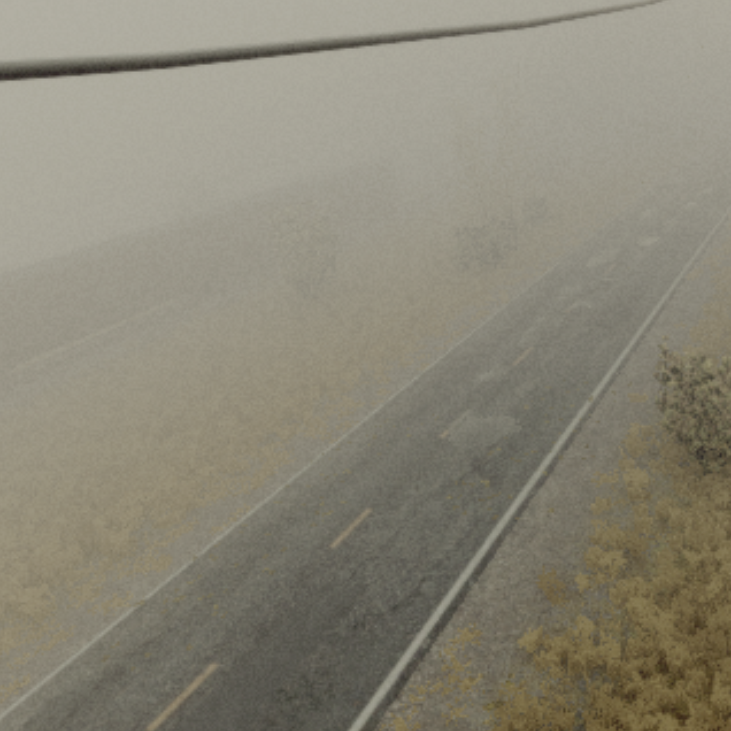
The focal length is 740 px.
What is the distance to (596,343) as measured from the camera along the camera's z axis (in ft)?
85.2

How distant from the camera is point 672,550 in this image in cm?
1570

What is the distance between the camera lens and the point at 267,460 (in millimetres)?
24853

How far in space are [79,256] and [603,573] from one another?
3258cm

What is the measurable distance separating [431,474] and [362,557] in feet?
11.1

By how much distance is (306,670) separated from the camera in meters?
15.5

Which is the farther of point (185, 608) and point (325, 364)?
point (325, 364)

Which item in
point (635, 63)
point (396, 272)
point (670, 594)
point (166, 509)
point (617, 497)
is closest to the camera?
point (670, 594)

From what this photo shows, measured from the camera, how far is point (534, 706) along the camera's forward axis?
1263cm

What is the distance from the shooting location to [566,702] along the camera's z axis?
1313 centimetres

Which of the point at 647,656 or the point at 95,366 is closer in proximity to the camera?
the point at 647,656

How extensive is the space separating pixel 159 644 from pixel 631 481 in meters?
10.8

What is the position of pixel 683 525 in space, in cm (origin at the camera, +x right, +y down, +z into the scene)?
(707, 351, 1617)

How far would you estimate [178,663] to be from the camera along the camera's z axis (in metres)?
16.8

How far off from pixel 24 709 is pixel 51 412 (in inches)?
740

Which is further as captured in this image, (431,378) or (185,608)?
(431,378)

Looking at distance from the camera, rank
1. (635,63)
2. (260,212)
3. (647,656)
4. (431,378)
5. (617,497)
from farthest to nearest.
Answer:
1. (635,63)
2. (260,212)
3. (431,378)
4. (617,497)
5. (647,656)

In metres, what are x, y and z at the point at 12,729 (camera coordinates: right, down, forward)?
(-6.26, 6.48, 16.68)

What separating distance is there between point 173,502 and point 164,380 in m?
12.0
